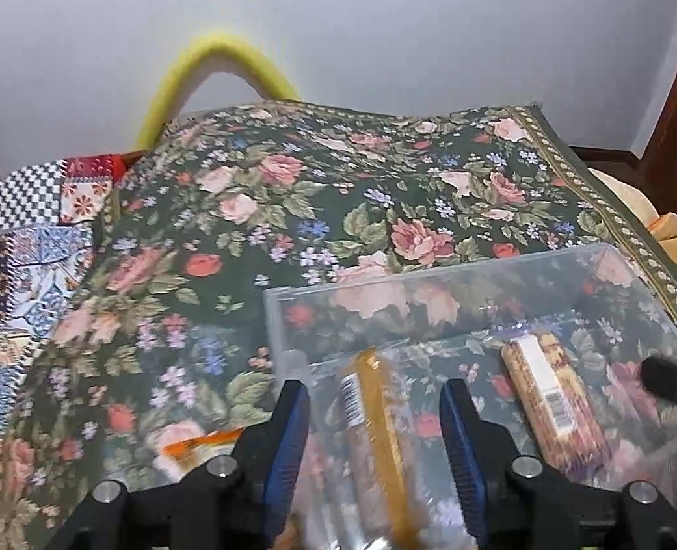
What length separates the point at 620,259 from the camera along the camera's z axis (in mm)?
241

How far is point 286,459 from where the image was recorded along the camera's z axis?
0.284 ft

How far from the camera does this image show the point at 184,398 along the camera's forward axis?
0.24 meters

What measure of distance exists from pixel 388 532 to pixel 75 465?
202mm

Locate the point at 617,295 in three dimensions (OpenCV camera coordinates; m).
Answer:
(0.212, 0.014, 0.251)

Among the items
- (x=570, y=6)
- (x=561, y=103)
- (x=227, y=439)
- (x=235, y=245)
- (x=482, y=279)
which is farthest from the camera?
(x=561, y=103)

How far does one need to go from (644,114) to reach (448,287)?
2267 millimetres

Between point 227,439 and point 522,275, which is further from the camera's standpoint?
point 522,275

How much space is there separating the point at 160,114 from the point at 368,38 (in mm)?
720

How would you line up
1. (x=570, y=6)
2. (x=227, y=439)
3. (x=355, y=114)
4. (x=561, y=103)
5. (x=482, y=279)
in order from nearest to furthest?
(x=227, y=439), (x=482, y=279), (x=355, y=114), (x=570, y=6), (x=561, y=103)

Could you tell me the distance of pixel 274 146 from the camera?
1.397ft

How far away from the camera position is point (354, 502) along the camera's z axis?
7.16 inches

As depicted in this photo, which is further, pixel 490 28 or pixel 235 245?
pixel 490 28

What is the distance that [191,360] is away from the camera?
25.5cm

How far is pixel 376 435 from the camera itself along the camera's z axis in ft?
0.65

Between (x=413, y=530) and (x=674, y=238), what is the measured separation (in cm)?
44.3

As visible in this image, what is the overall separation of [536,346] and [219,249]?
0.825ft

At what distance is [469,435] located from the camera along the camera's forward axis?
0.259 ft

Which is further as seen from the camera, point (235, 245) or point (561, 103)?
point (561, 103)

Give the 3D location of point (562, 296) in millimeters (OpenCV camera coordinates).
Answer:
(177, 16, 281)

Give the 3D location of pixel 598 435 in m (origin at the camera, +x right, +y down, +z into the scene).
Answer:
(0.161, 0.101, 0.197)

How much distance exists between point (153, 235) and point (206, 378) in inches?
6.94

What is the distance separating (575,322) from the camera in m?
0.29
